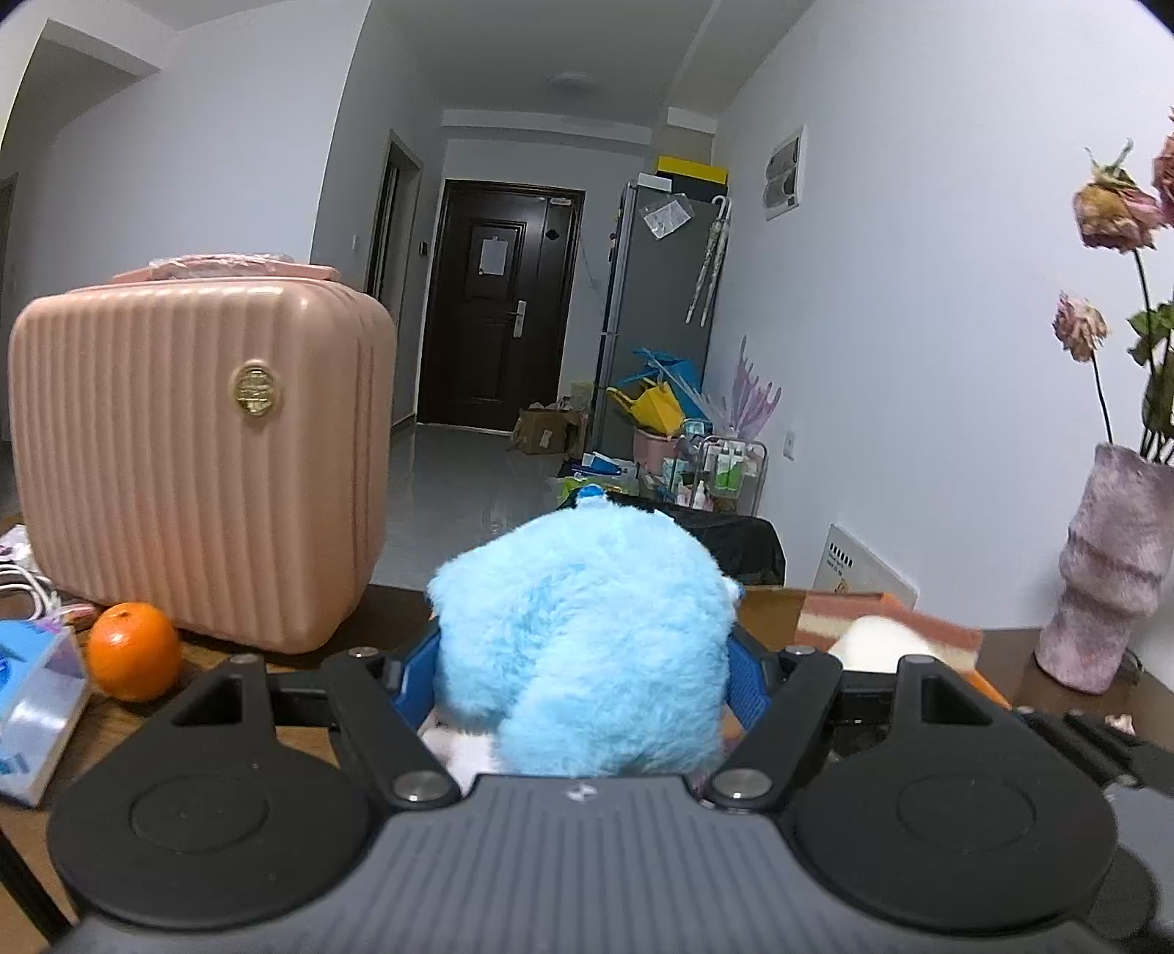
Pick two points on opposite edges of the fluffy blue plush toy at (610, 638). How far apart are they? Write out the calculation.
Real size ≈ 7.1 cm
Endpoints: (438, 648), (732, 632)
Size in pixels = √((732 - 438)² + (648 - 632)²) = 294 px
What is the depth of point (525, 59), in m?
2.66
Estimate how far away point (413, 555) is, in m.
2.19
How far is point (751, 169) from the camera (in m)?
2.22
